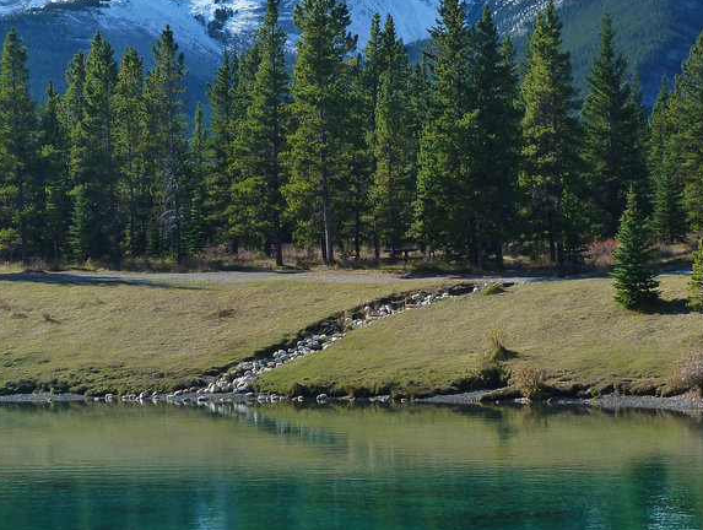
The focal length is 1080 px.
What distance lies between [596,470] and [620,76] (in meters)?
50.3

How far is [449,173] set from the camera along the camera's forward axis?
2543 inches

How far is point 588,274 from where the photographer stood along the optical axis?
62465 mm

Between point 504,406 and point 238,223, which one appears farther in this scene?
point 238,223

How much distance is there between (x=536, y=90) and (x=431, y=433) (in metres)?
34.5

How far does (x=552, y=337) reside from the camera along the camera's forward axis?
5125cm

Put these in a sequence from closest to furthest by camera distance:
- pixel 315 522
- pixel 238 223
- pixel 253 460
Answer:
pixel 315 522 → pixel 253 460 → pixel 238 223

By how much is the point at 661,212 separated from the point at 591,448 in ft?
139

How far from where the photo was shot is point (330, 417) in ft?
151

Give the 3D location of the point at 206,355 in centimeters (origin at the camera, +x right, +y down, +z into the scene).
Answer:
(-746, 462, 5634)

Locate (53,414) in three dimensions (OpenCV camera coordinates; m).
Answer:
(-13.47, 6.70, 49.67)

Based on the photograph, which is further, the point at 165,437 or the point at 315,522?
the point at 165,437

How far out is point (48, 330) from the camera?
201 feet

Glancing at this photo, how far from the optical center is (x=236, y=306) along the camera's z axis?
61.8 meters

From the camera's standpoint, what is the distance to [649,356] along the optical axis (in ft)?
155

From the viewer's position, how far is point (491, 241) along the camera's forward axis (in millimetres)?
64691

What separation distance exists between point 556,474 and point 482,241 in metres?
33.2

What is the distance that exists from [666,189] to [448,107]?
1919 cm

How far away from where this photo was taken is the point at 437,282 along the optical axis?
2429 inches

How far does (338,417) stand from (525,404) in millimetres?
8065

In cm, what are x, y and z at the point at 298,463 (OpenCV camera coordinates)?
(-173, 651, 3622)

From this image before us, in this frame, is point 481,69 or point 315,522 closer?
point 315,522

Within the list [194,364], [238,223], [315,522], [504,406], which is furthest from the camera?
[238,223]
